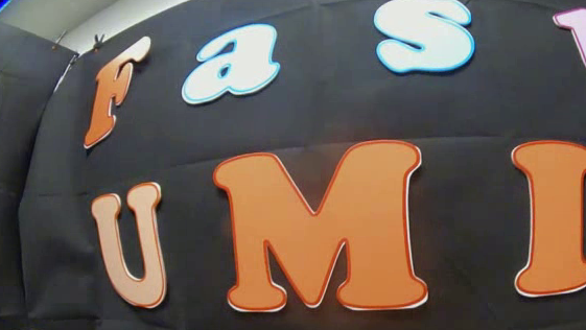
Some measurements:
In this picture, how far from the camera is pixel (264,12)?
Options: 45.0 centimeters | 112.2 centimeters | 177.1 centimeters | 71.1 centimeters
71.1 centimeters
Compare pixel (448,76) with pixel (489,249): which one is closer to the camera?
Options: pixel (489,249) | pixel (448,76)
pixel (489,249)
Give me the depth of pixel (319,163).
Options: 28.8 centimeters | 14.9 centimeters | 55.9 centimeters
55.9 centimeters
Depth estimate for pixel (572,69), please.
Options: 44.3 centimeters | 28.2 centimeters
44.3 centimeters
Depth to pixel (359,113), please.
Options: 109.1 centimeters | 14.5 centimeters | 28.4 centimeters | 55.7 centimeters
55.7 centimeters
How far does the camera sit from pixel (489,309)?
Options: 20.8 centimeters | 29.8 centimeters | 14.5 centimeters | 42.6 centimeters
42.6 centimeters
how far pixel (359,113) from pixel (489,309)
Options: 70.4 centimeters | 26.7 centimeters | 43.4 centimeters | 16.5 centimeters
43.4 centimeters
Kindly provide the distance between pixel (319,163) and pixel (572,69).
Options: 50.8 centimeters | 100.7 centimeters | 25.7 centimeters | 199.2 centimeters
50.8 centimeters
